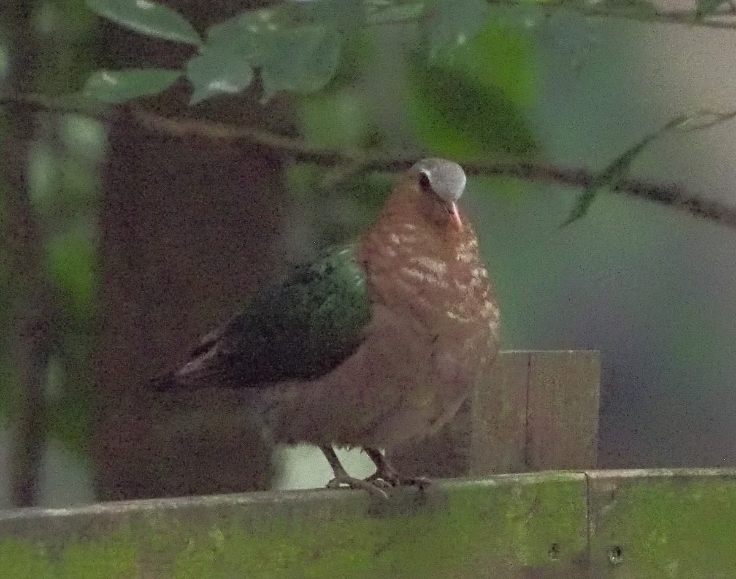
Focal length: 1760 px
The asian emerald dove at <367, 332> measures 10.1cm across.
Relative to the camera, the asian emerald dove at <367, 332> sits at a depth of 84.5cm.
